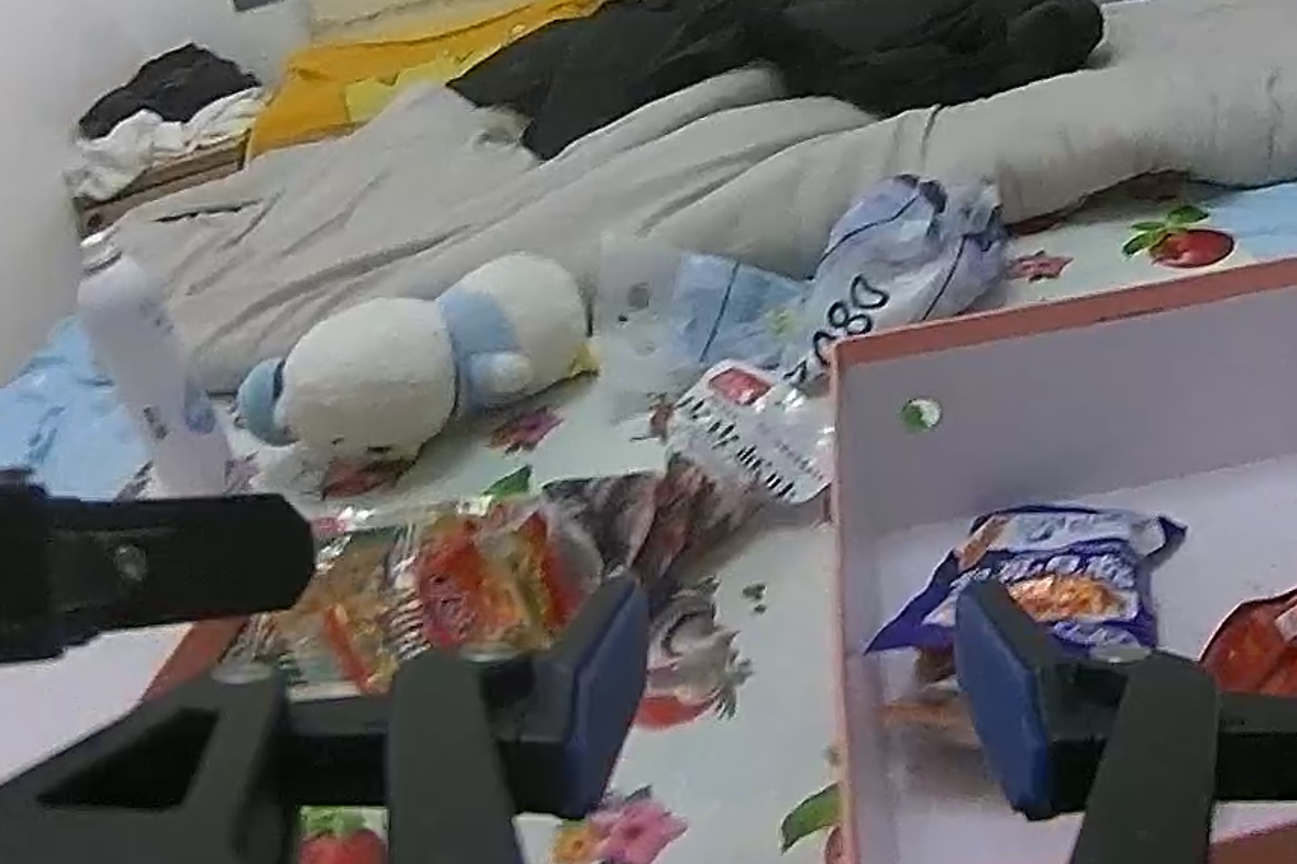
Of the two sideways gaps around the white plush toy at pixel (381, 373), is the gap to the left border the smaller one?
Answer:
Yes
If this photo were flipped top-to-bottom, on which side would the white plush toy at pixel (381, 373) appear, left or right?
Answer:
Left
